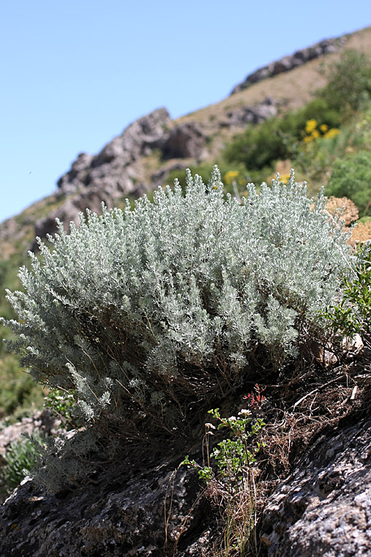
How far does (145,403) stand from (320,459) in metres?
1.19

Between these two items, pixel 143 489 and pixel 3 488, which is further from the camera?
pixel 3 488

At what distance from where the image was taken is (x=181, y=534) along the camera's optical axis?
103 inches

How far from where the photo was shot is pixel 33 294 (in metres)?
3.22

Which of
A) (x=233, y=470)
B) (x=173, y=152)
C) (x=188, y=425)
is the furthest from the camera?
(x=173, y=152)

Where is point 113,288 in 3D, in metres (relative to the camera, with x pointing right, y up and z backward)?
(-0.42, -0.06, -2.85)

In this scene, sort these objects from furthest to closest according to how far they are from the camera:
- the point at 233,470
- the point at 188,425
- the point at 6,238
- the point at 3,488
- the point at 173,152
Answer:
the point at 6,238 > the point at 173,152 > the point at 3,488 > the point at 188,425 > the point at 233,470

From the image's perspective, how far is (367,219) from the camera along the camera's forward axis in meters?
4.18

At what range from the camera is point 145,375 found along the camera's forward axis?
3.08 metres

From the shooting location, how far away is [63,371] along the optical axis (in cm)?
305

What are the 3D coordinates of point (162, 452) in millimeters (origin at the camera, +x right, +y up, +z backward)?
(-141, -1076, -3079)

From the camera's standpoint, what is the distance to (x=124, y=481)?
9.89ft

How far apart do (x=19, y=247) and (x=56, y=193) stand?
20646 millimetres

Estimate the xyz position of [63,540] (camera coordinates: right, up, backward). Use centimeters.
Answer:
(-71, -151, -289)

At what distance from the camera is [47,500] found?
11.3 feet

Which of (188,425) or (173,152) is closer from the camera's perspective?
(188,425)

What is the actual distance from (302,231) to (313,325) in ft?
1.94

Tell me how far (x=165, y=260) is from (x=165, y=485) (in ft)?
4.09

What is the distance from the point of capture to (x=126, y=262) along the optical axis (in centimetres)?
294

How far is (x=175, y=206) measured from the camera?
3.22 metres

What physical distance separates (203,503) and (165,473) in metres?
0.28

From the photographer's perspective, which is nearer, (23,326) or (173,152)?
(23,326)

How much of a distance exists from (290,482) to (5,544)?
2.09 meters
